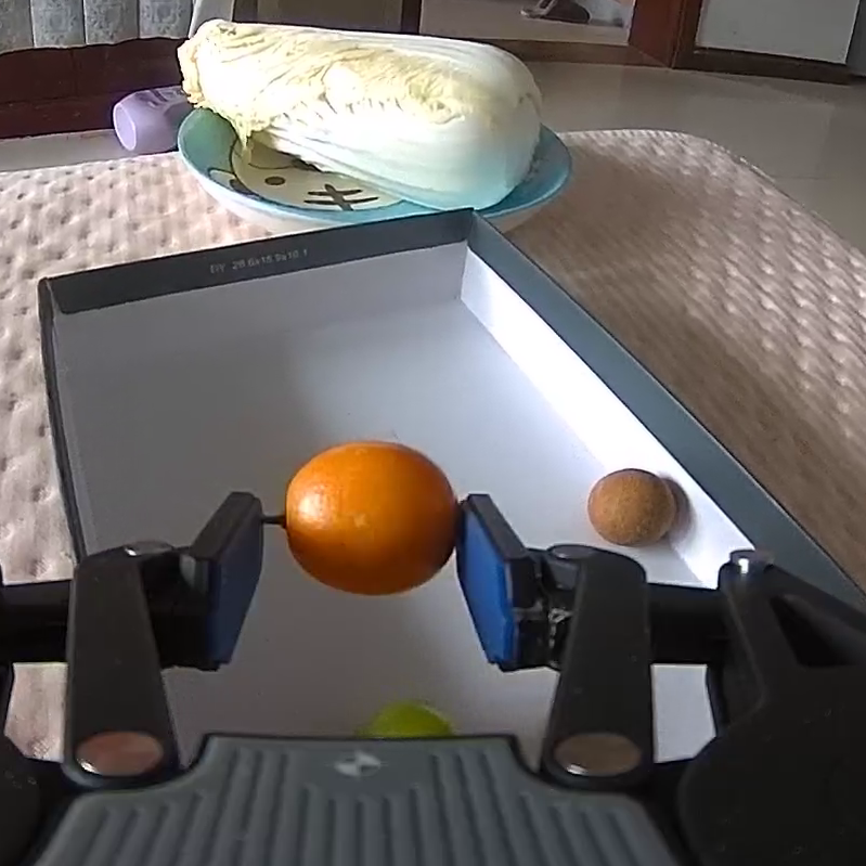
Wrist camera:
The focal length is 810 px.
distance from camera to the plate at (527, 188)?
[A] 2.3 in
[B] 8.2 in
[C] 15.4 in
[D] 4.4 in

[C]

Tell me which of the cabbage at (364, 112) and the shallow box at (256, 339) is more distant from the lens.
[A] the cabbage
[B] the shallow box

[A]

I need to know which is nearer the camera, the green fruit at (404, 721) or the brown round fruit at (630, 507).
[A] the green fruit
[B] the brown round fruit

[A]

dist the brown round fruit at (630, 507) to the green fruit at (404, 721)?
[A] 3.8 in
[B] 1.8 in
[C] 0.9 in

[A]

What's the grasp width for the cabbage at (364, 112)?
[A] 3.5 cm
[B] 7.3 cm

[B]

